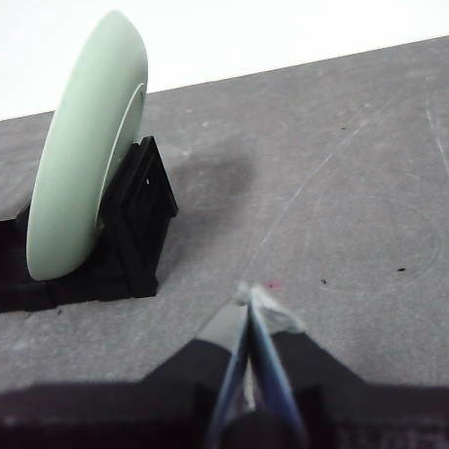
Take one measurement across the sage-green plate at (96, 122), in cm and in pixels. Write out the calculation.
True size ≈ 17.7 cm
Edges: (36, 278), (133, 26)
Apparent size = sqrt((133 - 36)^2 + (278 - 26)^2) = 270 px
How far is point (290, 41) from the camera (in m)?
0.71
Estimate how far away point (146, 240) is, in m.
0.33
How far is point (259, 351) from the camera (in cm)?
10.4
